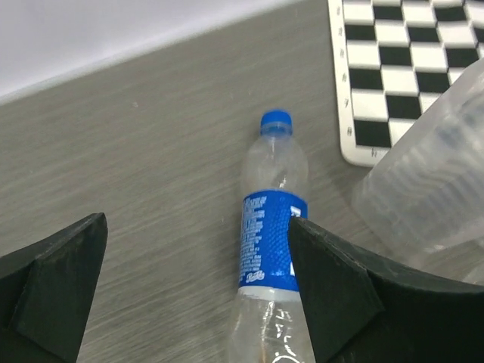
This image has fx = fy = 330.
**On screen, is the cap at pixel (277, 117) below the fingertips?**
no

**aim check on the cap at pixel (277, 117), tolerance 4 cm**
no

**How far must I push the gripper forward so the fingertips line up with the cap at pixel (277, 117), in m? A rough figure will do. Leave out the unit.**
0.17

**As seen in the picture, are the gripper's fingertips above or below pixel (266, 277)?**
above

